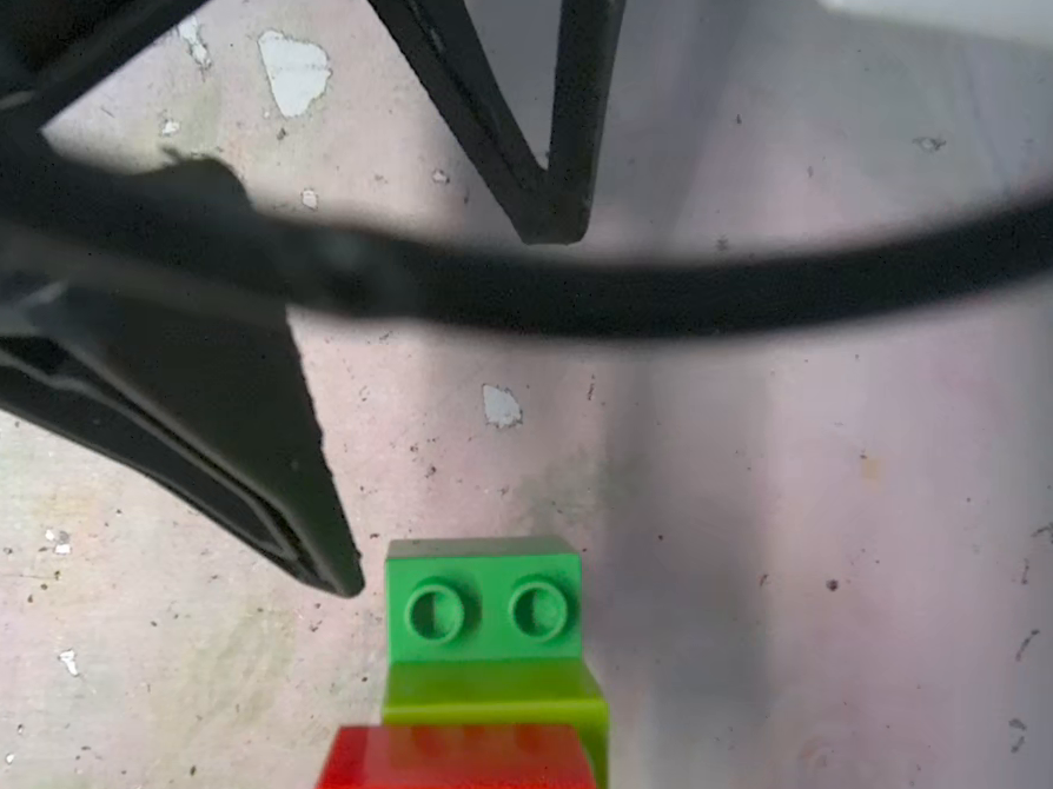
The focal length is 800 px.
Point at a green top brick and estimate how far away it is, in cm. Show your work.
Position in the image: (484, 598)
Opposite edges: (387, 603), (579, 597)
Apparent size = sqrt((579 - 387)**2 + (603 - 597)**2) = 192 px
Real size ~ 2.6 cm
Depth = focal length * real size / apparent size = 800 * 2.6 / 192 = 10.8 cm
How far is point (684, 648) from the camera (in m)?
0.23
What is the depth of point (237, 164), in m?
0.22
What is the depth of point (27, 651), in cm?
22.5
